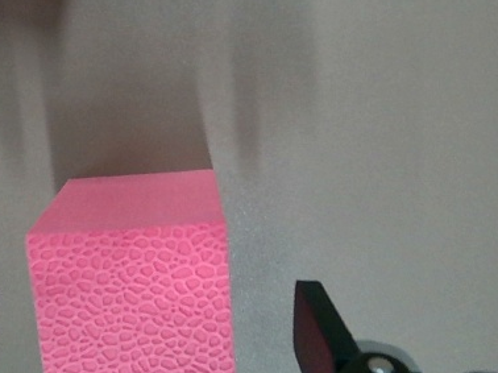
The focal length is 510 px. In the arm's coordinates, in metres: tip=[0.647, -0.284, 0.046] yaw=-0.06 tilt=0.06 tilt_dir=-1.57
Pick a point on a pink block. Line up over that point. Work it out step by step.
Pink block: pixel (125, 249)
Going straight down, the gripper lands at: (143, 309)
Gap right in the picture ≈ -0.004 m
Gap up in the picture ≈ 0.026 m
Picture right, in the arm's axes = (cos(yaw), sin(yaw)) = (cos(-0.06), sin(-0.06)) = (0.998, -0.060)
Picture up, in the arm's axes = (-sin(yaw), cos(yaw)) = (0.060, 0.998)
Move = gap right · picture right + gap up · picture up = -0.004 · (0.998, -0.060) + 0.026 · (0.060, 0.998) = (-0.002, 0.026) m
Target = tip + move = (0.647, -0.284) + (-0.002, 0.026) = (0.645, -0.258) m
Length of the move = √((-0.002)² + 0.026²) = 0.026 m
Lined up before the move (within 0.02 m)? 0.026 ≥ 0.02, so no
